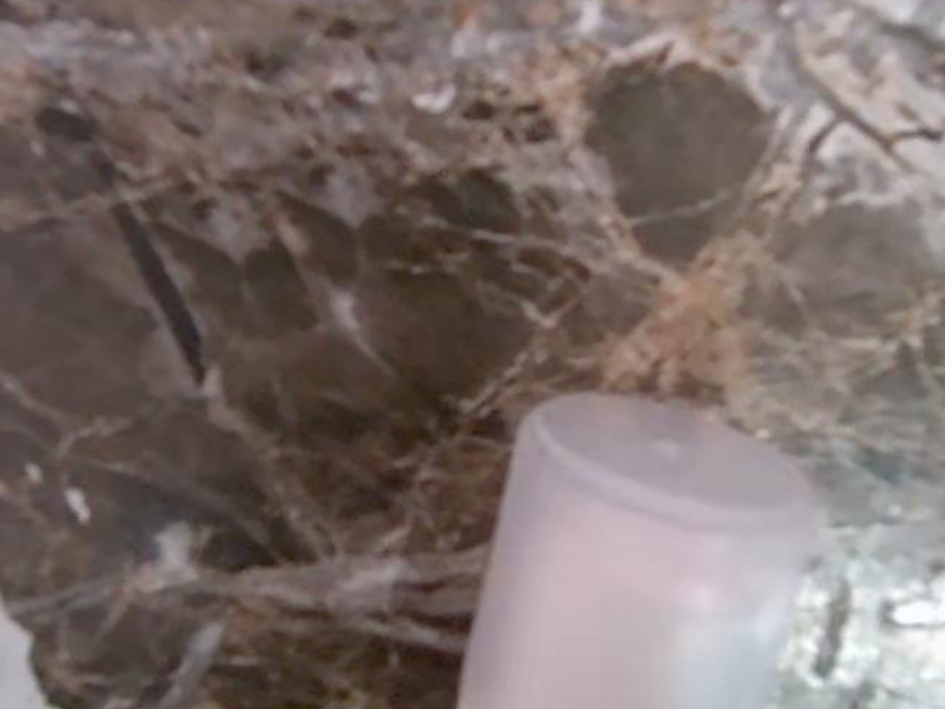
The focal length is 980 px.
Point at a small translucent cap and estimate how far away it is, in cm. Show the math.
Position in the image: (657, 520)
Edge pixels: (486, 575), (784, 644)
Span in pixels = sqrt((784 - 486)**2 + (644 - 575)**2) = 306 px
Actual span ~ 2.4 cm
Distance = focal length * actual span / span in pixels = 980 * 2.4 / 306 = 7.7 cm
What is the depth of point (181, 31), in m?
0.085
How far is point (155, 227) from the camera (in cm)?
9.0
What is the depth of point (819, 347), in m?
0.093
